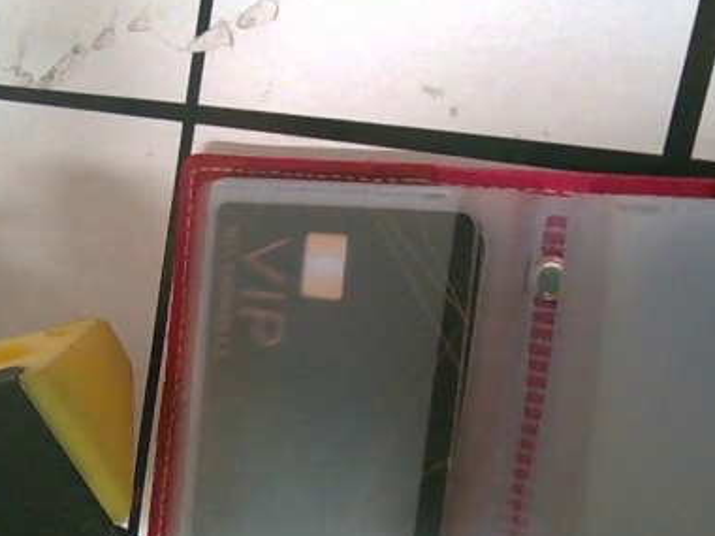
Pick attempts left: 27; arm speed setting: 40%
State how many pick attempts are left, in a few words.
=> 27 pick attempts
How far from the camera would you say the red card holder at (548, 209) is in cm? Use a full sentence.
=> In camera coordinates, the red card holder at (548, 209) has a depth of 10.9 centimeters.
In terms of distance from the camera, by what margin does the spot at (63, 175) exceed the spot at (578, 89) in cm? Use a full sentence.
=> Relative to the camera, the spot at (63, 175) is deeper than the spot at (578, 89) by 7.2 centimeters.
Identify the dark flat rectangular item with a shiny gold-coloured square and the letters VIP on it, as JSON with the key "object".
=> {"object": "bank card"}
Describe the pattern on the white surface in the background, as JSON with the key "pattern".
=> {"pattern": "grid of dark lines"}
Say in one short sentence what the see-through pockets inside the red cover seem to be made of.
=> They seem to be made of clear plastic.
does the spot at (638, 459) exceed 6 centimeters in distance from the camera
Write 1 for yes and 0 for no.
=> 1
